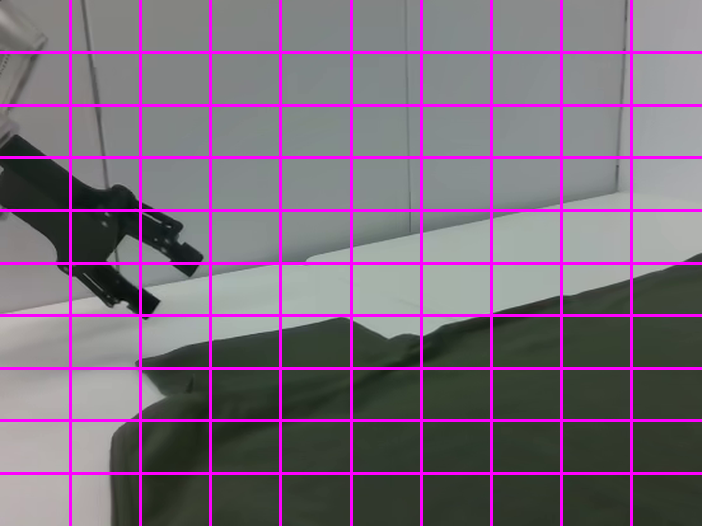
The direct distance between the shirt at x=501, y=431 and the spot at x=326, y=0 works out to 59.3 cm.
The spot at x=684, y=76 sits 109.3 cm from the camera.
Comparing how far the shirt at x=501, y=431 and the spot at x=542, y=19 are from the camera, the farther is the spot at x=542, y=19.
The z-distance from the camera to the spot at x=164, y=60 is 79.1 cm.
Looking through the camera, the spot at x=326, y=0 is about 88.3 cm away.
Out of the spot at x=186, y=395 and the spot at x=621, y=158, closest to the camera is the spot at x=186, y=395.
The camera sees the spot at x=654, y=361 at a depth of 55.9 cm.
